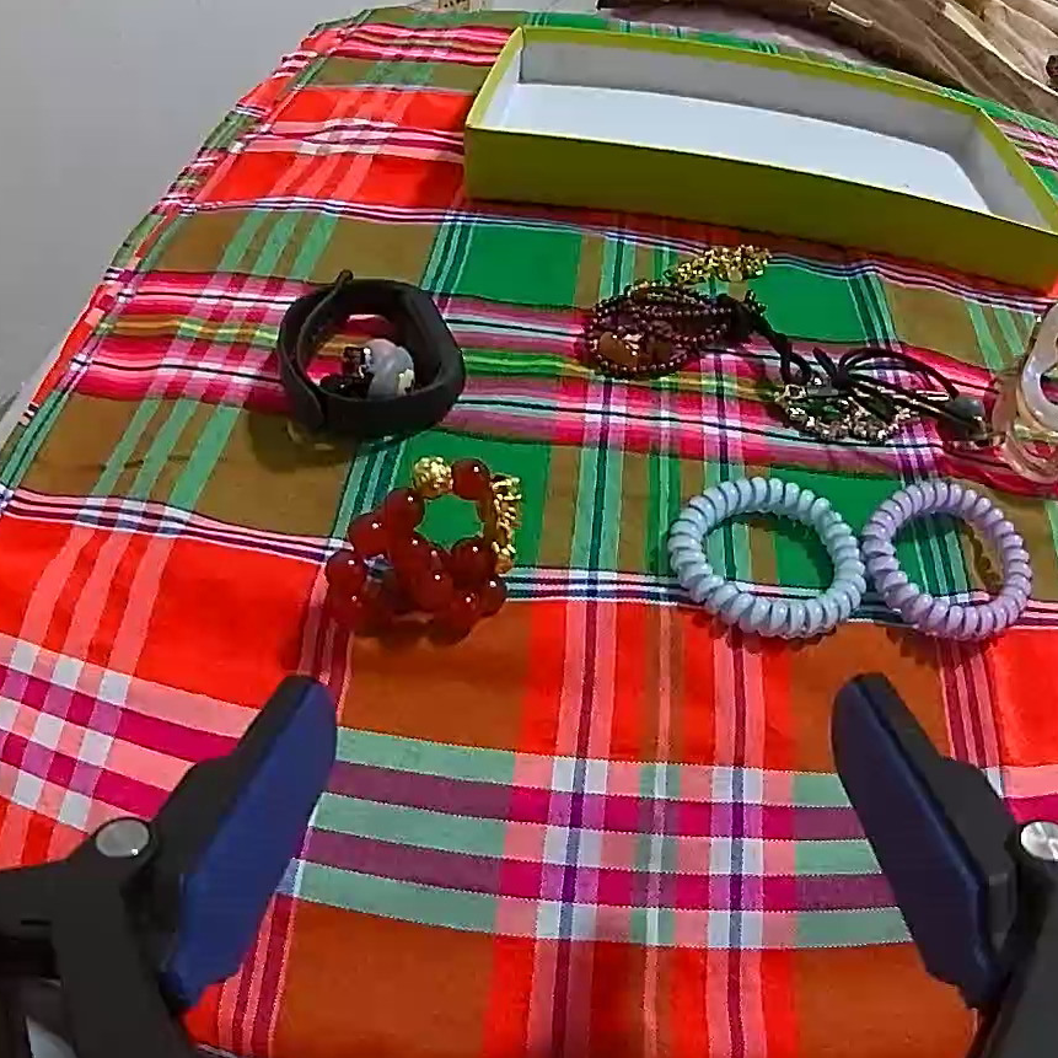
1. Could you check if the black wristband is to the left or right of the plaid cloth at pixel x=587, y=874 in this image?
left
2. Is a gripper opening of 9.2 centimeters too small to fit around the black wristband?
No.
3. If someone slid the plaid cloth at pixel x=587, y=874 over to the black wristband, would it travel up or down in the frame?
up
